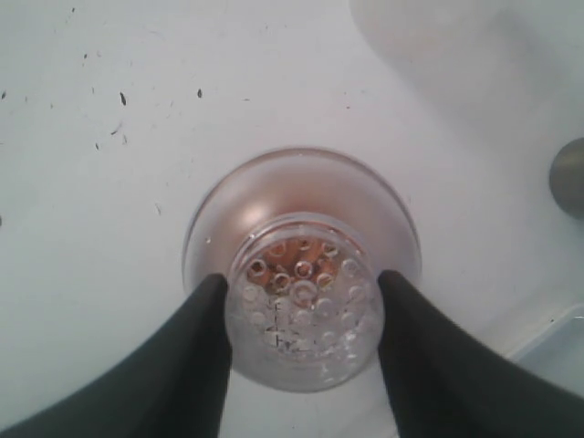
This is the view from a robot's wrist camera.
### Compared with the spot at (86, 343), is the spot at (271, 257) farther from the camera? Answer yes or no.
No

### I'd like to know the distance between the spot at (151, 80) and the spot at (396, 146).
169 millimeters

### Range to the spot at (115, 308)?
302 millimeters

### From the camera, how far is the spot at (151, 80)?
297 millimeters

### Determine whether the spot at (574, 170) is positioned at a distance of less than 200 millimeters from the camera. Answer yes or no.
No

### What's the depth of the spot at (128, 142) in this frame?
298 millimeters

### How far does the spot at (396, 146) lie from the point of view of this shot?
309 millimeters

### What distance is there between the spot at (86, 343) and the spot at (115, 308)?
30 millimeters

